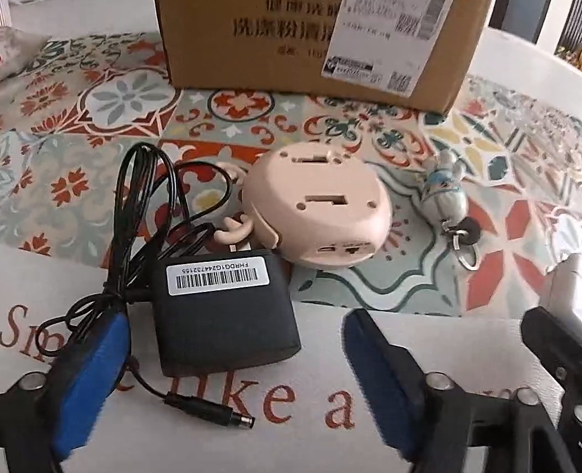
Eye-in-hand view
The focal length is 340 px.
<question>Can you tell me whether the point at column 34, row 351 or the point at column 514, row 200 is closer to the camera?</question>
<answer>the point at column 34, row 351</answer>
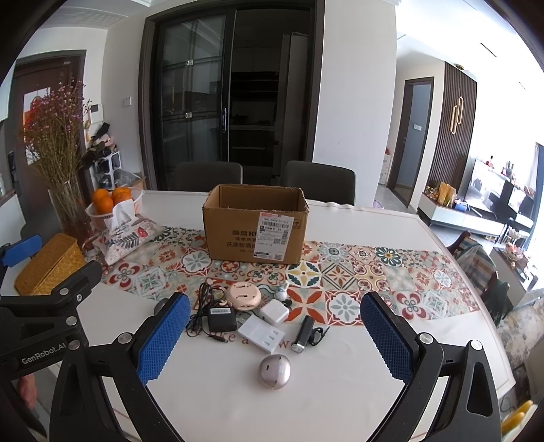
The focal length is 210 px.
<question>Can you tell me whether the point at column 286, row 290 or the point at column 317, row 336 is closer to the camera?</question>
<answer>the point at column 317, row 336</answer>
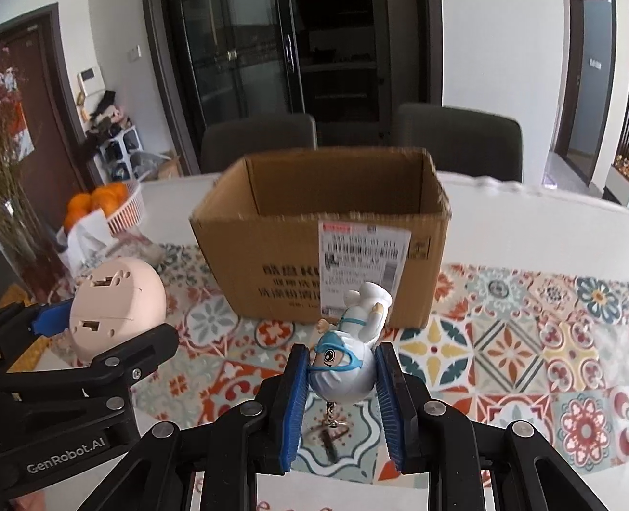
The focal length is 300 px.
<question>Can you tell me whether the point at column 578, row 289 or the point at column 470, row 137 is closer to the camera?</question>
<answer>the point at column 578, row 289</answer>
